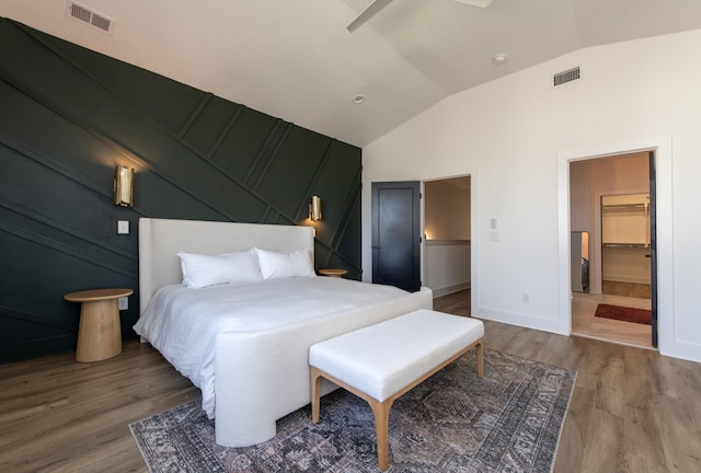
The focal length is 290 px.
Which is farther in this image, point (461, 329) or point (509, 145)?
point (509, 145)

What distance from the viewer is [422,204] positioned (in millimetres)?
4637

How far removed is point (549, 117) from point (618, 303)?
3.38m

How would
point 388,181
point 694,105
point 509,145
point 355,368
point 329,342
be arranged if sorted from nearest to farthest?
point 355,368 < point 329,342 < point 694,105 < point 509,145 < point 388,181

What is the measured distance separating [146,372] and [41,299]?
1.19 metres

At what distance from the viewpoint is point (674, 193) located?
2.70 meters

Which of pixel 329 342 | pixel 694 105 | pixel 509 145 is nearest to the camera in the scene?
pixel 329 342

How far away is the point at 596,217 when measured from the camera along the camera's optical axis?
5613 mm

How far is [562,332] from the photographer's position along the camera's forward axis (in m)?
3.29

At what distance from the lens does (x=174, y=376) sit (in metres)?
2.24

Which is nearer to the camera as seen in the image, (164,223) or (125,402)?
(125,402)

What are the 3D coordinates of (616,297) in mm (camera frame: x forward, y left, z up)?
(5203, -4712, -1078)

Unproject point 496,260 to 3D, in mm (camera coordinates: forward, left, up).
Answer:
(3861, -1925, -310)

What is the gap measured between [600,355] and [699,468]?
1502 millimetres

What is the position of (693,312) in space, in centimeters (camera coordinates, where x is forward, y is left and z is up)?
(262, -306, -68)

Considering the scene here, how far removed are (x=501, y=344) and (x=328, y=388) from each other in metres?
2.02

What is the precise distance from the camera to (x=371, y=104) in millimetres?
4191

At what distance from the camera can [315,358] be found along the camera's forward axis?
166 cm

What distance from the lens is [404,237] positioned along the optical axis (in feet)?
15.4

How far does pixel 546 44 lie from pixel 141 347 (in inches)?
202

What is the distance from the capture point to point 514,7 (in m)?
2.64

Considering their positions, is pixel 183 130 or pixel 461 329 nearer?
pixel 461 329

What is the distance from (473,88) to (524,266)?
2.49 metres
